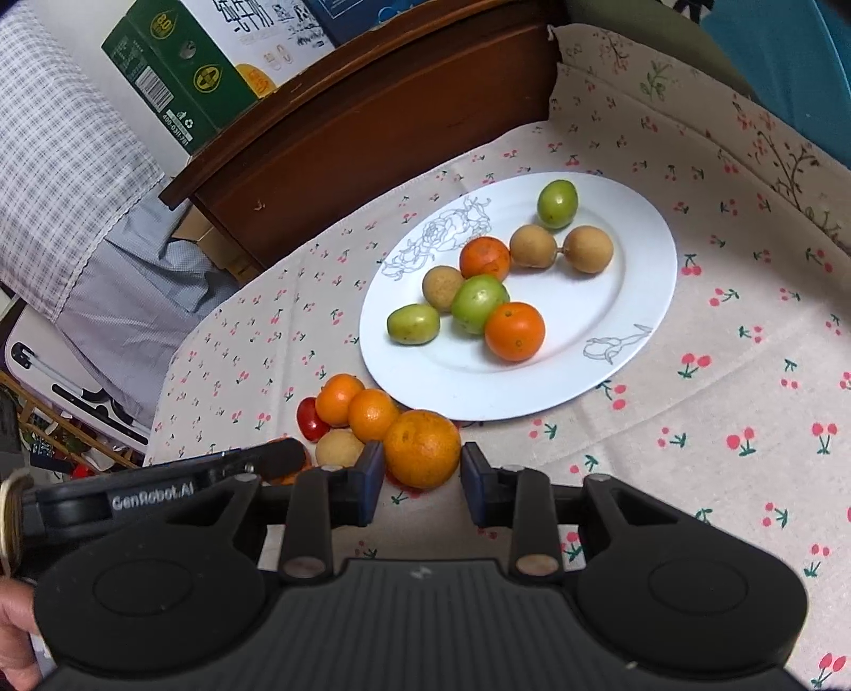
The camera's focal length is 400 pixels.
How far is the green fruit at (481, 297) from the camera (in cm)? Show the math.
Real size ≈ 3.2 cm
Edges: (459, 324), (497, 279)
Size in pixels = √((497 − 459)² + (324 − 279)²) = 59 px
Distance = focal length × real size / size in pixels = 400 × 3.2 / 59 = 21.7 cm
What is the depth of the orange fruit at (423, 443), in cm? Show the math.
Real size ≈ 3.0 cm
Edges: (409, 486), (434, 413)
Size in pixels = √((434 − 409)² + (486 − 413)²) = 77 px
Distance = focal length × real size / size in pixels = 400 × 3.0 / 77 = 15.6 cm
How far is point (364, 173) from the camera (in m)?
0.393
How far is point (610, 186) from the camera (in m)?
0.228
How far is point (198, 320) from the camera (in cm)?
60.8
